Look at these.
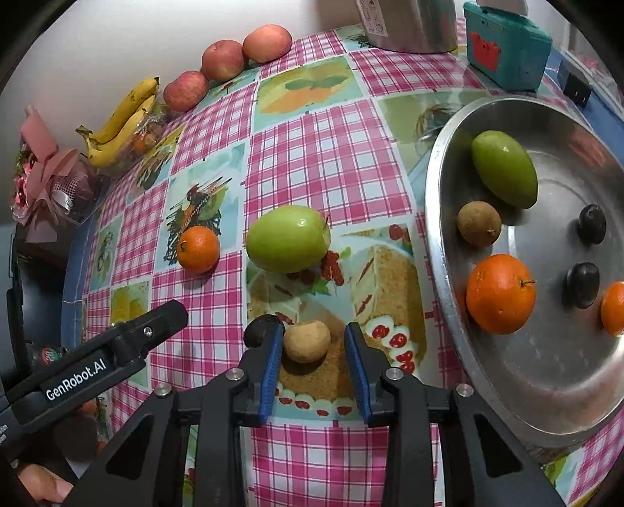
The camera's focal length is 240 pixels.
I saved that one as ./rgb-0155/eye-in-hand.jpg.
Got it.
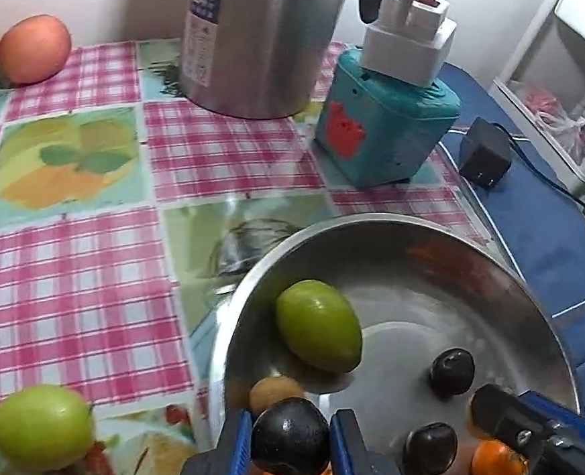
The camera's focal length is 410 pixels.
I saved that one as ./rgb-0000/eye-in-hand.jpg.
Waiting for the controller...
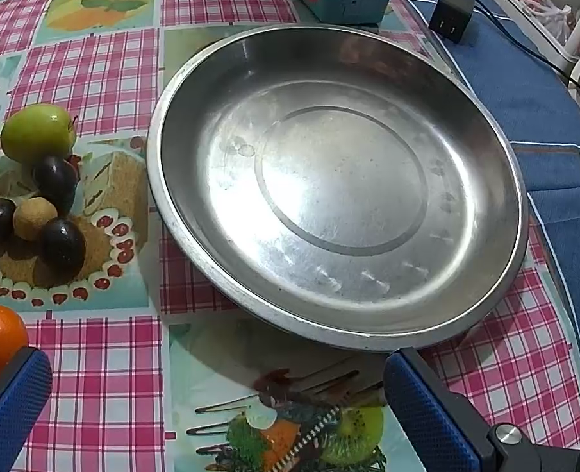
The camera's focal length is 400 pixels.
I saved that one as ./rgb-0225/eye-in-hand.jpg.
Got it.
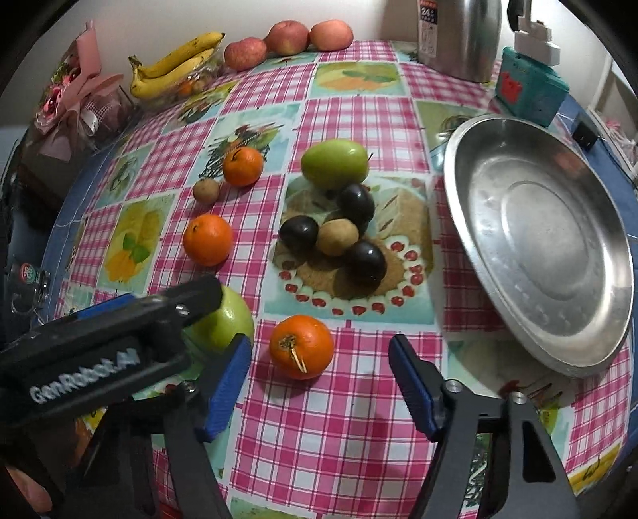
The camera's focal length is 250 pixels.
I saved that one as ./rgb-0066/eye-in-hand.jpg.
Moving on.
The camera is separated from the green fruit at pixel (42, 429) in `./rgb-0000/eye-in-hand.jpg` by 132 millimetres.
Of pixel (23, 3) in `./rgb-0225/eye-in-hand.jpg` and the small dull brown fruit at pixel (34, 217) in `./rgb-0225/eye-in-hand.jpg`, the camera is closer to the small dull brown fruit at pixel (34, 217) in `./rgb-0225/eye-in-hand.jpg`.
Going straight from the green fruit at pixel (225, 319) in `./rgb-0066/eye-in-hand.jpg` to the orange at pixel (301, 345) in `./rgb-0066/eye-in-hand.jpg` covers 47 millimetres.
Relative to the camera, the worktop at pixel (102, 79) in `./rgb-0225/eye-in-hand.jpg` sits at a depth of 256 millimetres.
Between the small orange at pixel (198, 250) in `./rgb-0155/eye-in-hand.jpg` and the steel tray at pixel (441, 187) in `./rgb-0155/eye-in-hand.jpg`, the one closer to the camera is the steel tray.
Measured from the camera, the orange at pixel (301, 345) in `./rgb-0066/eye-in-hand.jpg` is 121 millimetres away.
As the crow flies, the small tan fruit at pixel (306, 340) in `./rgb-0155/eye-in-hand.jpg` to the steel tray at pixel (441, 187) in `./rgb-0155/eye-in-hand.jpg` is 105 millimetres.
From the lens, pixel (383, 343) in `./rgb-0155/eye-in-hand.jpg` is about 126 millimetres away.
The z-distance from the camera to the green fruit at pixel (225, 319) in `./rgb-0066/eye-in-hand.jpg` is 132 millimetres.
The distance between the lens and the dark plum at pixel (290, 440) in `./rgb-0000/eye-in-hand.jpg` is 110 millimetres.
